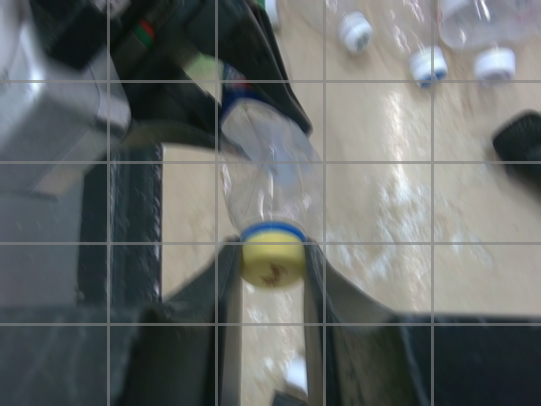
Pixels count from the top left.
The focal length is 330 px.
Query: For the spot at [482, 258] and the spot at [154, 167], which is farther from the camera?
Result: The spot at [154, 167]
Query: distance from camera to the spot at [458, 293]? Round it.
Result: 29 cm
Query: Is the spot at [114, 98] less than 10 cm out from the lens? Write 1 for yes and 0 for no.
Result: 1
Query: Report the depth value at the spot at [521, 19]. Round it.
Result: 29 cm
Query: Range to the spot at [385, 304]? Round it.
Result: 31 cm
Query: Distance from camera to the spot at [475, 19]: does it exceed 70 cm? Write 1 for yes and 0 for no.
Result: 0
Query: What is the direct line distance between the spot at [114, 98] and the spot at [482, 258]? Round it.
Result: 32 cm
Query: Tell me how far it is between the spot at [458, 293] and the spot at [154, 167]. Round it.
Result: 35 cm
